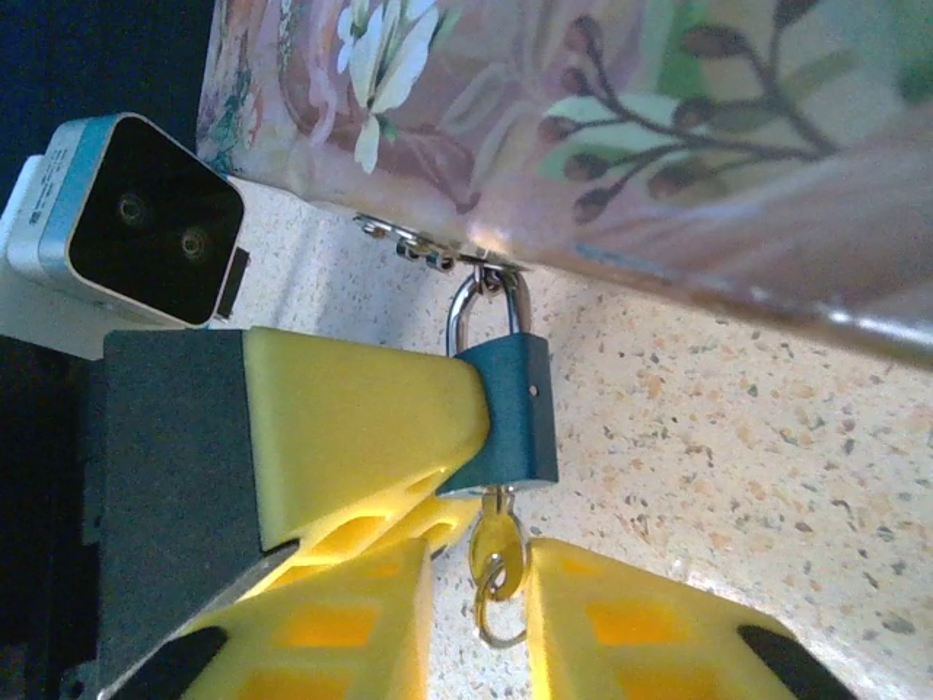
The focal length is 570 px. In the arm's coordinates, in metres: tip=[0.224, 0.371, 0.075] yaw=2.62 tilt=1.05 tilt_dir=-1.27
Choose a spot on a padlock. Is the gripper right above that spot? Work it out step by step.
Padlock: pixel (516, 458)
Where the gripper would land: (693, 532)
Offset right in the image ≈ 0.006 m (as if seen from straight overhead; perspective puts the point's pixel left of the landing spot)
Offset up in the image ≈ 0.018 m
Image right, in the arm's axes = (cos(yaw), sin(yaw)) = (cos(2.62), sin(2.62)) = (-0.867, 0.498)
Image up, in the arm's axes = (-sin(yaw), cos(yaw)) = (-0.498, -0.867)
Move = offset right × image right + offset up × image up = 0.006 × (-0.867, 0.498) + 0.018 × (-0.498, -0.867) = (-0.014, -0.013) m
Target = tip + move = (0.224, 0.371) + (-0.014, -0.013) = (0.210, 0.358) m
Length of the move = √((-0.014)² + (-0.013)²) = 0.019 m
Lined up (within 0.02 m)? 0.019 < 0.02, so yes
